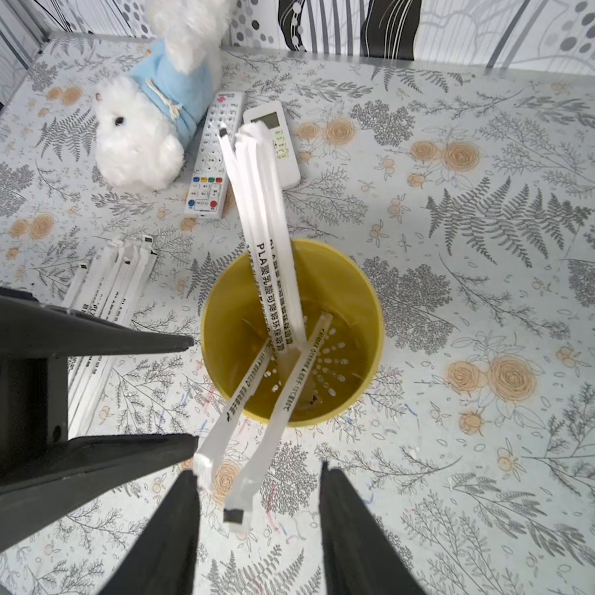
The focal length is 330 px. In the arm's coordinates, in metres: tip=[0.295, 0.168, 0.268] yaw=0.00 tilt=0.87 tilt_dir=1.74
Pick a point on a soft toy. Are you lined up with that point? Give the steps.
Soft toy: pixel (153, 102)
Where the gripper would land if lowered vertically: (313, 457)
Error right in the picture ≈ -0.163 m
Error up in the picture ≈ 0.361 m
Picture right, in the arm's axes = (cos(yaw), sin(yaw)) = (cos(0.00), sin(0.00)) = (1.000, 0.000)
Picture up, in the arm's axes = (-sin(yaw), cos(yaw)) = (0.000, 1.000)
Move = error right × picture right + error up × picture up = -0.163 × (1.000, 0.000) + 0.361 × (0.000, 1.000) = (-0.163, 0.361) m
Goal = tip + move = (0.295, 0.168) + (-0.163, 0.361) = (0.132, 0.529) m
Distance to move = √((-0.163)² + 0.361²) = 0.396 m
Lined up (within 0.02 m)? 0.396 ≥ 0.02, so no
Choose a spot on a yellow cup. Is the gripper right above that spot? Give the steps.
Yellow cup: pixel (335, 290)
Where the gripper would land if lowered vertically: (313, 457)
Error right in the picture ≈ 0.030 m
Error up in the picture ≈ 0.114 m
Picture right, in the arm's axes = (cos(yaw), sin(yaw)) = (cos(0.00), sin(0.00)) = (1.000, 0.000)
Picture up, in the arm's axes = (-sin(yaw), cos(yaw)) = (0.000, 1.000)
Move = error right × picture right + error up × picture up = 0.030 × (1.000, 0.000) + 0.114 × (0.000, 1.000) = (0.030, 0.114) m
Goal = tip + move = (0.295, 0.168) + (0.030, 0.114) = (0.325, 0.282) m
Distance to move = √(0.030² + 0.114²) = 0.118 m
Lined up (within 0.02 m)? 0.118 ≥ 0.02, so no
